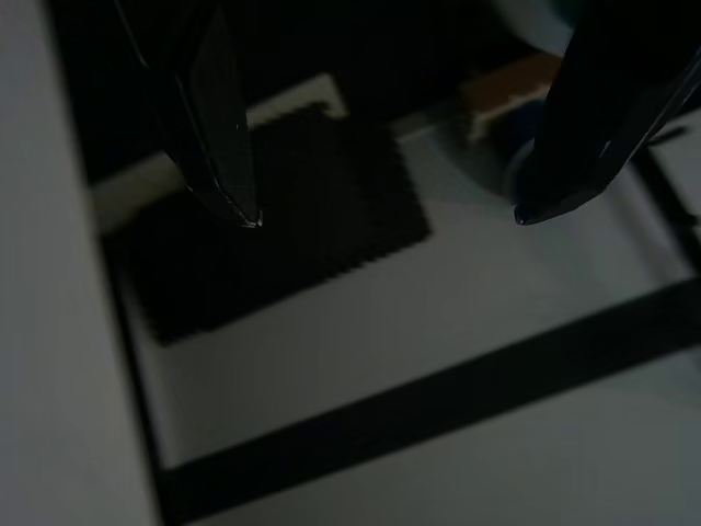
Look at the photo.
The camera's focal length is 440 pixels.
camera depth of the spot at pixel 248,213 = 0.104 m
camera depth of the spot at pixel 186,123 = 0.070 m
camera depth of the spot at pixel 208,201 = 0.092 m
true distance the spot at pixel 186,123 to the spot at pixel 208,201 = 0.024 m
